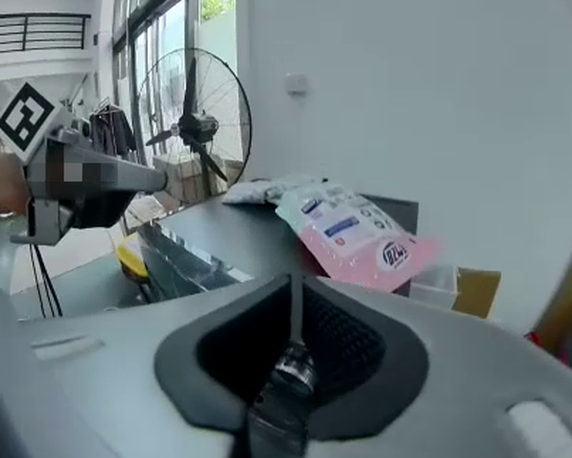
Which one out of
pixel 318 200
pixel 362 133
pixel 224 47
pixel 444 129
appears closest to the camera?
pixel 318 200

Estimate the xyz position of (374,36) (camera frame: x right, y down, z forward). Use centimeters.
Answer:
(32.7, -68.7, 53.8)

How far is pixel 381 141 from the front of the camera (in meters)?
0.731

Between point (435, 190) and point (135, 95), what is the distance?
331.1cm

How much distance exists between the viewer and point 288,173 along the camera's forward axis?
1.052 m

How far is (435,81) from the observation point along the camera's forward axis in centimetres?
51.8

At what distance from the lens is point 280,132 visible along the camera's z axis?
97.3 cm

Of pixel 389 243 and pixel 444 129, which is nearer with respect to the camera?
pixel 389 243

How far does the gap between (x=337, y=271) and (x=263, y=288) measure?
23.1 centimetres

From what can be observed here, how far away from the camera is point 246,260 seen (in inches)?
14.87

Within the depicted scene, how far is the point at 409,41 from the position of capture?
0.488 metres

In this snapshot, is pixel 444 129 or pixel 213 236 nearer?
pixel 213 236

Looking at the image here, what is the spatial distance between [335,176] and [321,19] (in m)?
0.693

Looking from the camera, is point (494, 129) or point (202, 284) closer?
point (202, 284)

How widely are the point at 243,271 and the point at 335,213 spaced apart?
18.9cm

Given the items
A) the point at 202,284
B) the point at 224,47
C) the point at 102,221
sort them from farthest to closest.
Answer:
1. the point at 224,47
2. the point at 202,284
3. the point at 102,221

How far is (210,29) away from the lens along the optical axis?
3.886ft

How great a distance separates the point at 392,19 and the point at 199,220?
924 millimetres

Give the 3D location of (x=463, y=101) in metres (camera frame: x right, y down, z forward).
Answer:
(0.605, -0.392, 0.499)

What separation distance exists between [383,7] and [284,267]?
2.995 feet

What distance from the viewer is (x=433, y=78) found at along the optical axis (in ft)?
1.688

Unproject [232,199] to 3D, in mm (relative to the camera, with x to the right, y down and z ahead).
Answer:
(-149, -78, 581)

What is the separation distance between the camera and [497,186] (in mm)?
562
